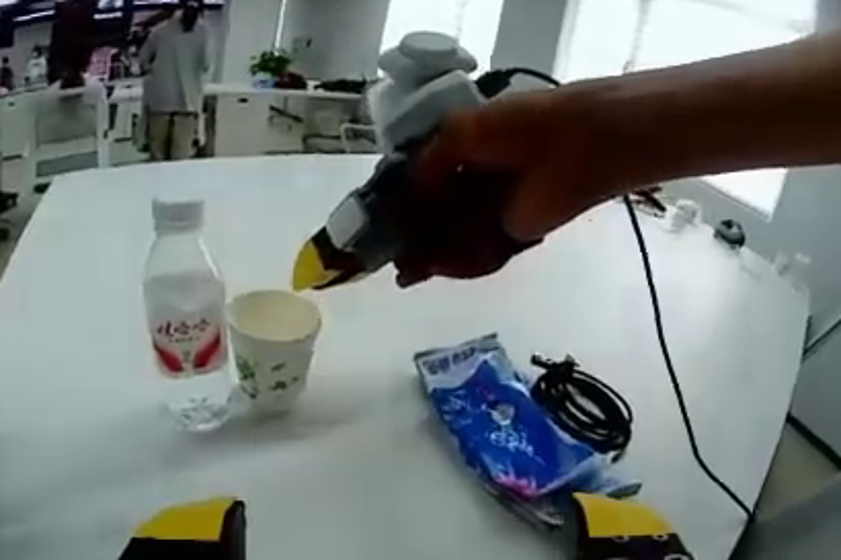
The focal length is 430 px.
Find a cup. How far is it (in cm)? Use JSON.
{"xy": [275, 327], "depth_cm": 30.7}
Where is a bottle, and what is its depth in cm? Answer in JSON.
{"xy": [183, 286], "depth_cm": 23.3}
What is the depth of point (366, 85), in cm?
326.0
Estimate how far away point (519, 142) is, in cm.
19.2
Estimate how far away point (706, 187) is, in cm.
196.7
